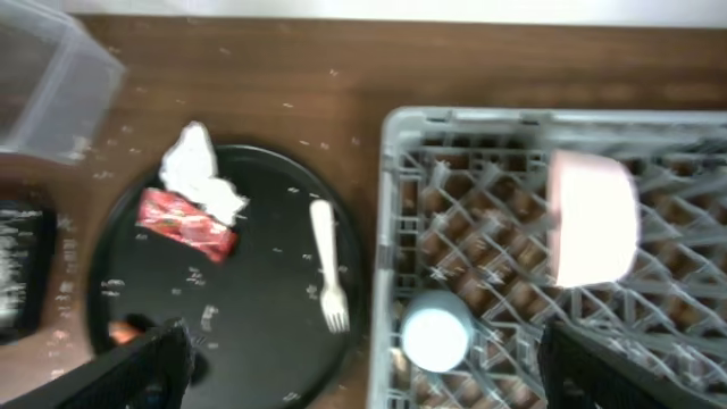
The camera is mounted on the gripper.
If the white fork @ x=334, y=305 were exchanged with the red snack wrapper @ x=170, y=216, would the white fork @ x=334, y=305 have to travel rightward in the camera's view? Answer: no
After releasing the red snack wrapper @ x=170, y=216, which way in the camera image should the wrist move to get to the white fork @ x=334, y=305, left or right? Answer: right
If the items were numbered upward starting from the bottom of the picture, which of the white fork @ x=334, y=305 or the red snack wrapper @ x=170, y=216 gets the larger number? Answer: the red snack wrapper
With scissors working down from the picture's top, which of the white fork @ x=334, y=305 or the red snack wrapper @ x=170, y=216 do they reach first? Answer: the red snack wrapper
